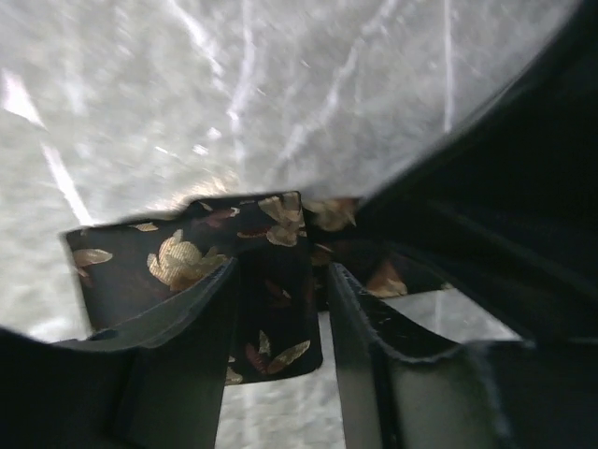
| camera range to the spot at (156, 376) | 6.1 cm |
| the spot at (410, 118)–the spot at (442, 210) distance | 10.2 cm |
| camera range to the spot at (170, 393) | 6.8 cm |
